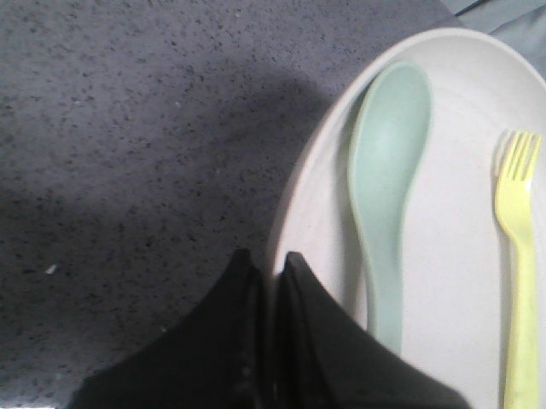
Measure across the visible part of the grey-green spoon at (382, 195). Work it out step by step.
Actual span: about 9.8 cm
Endpoints: (368, 306), (399, 62)
Span in the image = sqrt((399 - 368)^2 + (306 - 62)^2) = 246 px
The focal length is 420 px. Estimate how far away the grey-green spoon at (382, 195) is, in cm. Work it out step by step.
Depth = focal length * actual span / span in the image = 420 * 9.8 / 246 = 16.7 cm
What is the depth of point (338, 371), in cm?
6.6
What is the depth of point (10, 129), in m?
0.182
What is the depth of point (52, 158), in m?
0.191
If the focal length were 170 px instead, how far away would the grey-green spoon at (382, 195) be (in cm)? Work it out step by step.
Depth = focal length * actual span / span in the image = 170 * 9.8 / 246 = 6.8 cm
